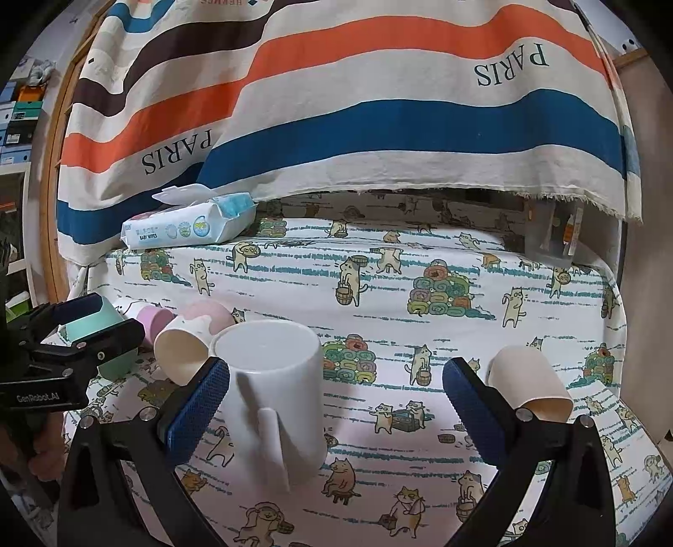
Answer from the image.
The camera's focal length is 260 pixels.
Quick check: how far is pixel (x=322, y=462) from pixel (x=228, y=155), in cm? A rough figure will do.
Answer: 40 cm
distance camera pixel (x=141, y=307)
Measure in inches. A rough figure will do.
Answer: 12 in
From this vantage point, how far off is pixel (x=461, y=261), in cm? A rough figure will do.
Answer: 25 cm
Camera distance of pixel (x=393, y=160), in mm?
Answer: 267 mm
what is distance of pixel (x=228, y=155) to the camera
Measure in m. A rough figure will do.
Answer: 0.33 m
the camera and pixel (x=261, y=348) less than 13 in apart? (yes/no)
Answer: yes
